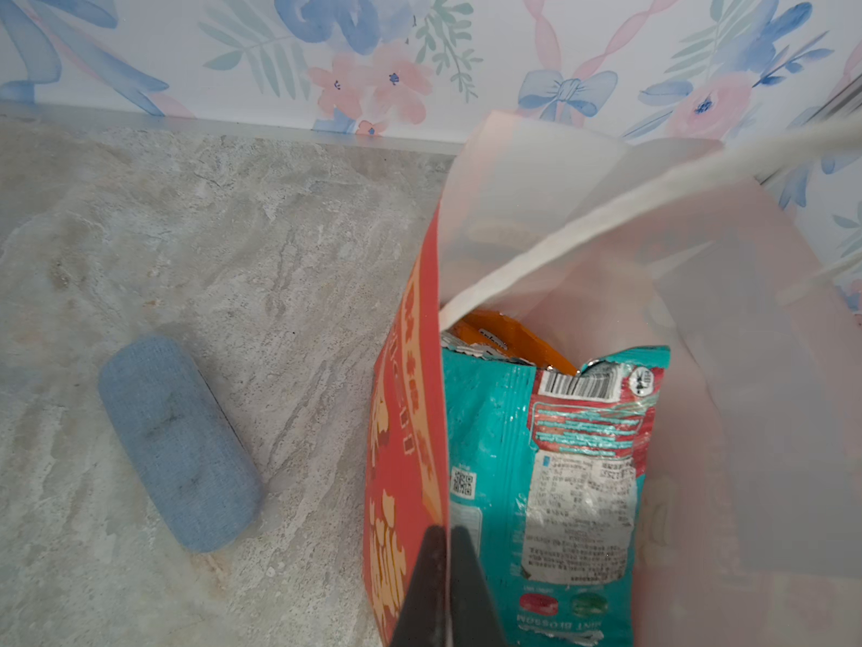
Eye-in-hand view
Input: State which way the blue fabric case @ 190,459 must move sideways for it to be horizontally centred in the photo.
Output: Right
Input: The teal packet stays put while the blue fabric case @ 190,459 is moved to it. Is that move closer to the camera or farther from the camera?
Output: Closer
Input: Would a person carrying the blue fabric case @ 190,459 over to the teal packet have to move it toward the right or the left side of the photo?
Output: Right
